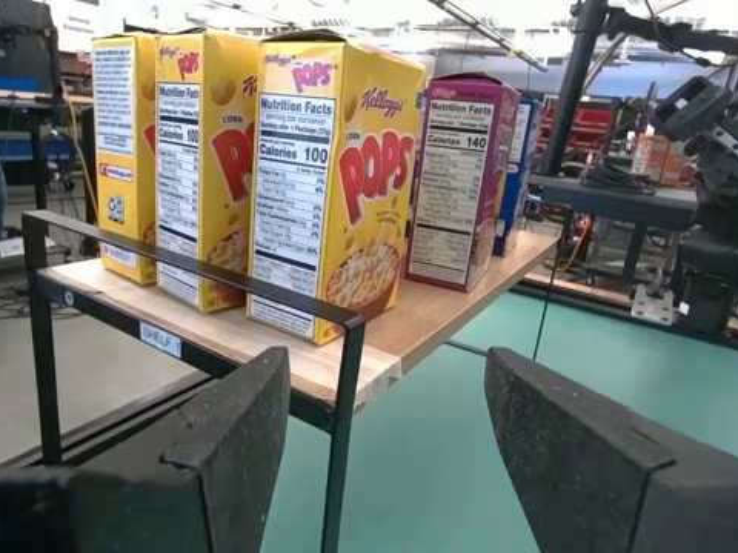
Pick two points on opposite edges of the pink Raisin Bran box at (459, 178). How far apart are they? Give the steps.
True size ≈ 12.3 cm
Edge pixels: (443, 286), (476, 74)
Size in the image = √((476 − 443)² + (286 − 74)²) = 215 px
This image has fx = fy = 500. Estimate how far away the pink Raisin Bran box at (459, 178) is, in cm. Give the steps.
Distance = focal length × true size / size in the image = 500 × 12.3 / 215 = 28.6 cm
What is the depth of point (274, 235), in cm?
21.3
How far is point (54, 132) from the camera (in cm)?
353.1
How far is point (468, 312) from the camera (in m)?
0.284
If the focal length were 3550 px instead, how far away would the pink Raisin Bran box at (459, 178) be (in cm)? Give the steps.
Distance = focal length × true size / size in the image = 3550 × 12.3 / 215 = 203.1 cm
